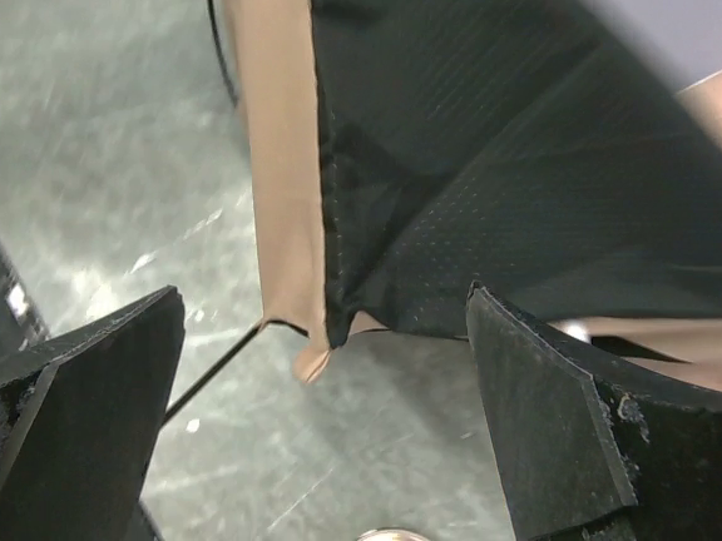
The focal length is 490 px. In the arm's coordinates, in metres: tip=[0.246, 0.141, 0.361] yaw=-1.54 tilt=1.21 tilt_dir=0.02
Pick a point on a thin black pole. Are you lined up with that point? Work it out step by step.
Thin black pole: pixel (213, 372)
Going straight down, the gripper lands at: (333, 377)
Offset right in the picture ≈ -0.119 m
Offset up in the picture ≈ 0.004 m
Picture right, in the arm's axes = (cos(yaw), sin(yaw)) = (cos(-1.54), sin(-1.54)) = (0.031, -1.000)
Picture up, in the arm's axes = (-sin(yaw), cos(yaw)) = (1.000, 0.031)
Move = offset right × picture right + offset up × picture up = -0.119 × (0.031, -1.000) + 0.004 × (1.000, 0.031) = (0.000, 0.119) m
Target = tip + move = (0.246, 0.141) + (0.000, 0.119) = (0.246, 0.260) m
Distance to move = √(0.000² + 0.119²) = 0.119 m
Lined up (within 0.02 m)? 0.119 ≥ 0.02, so no
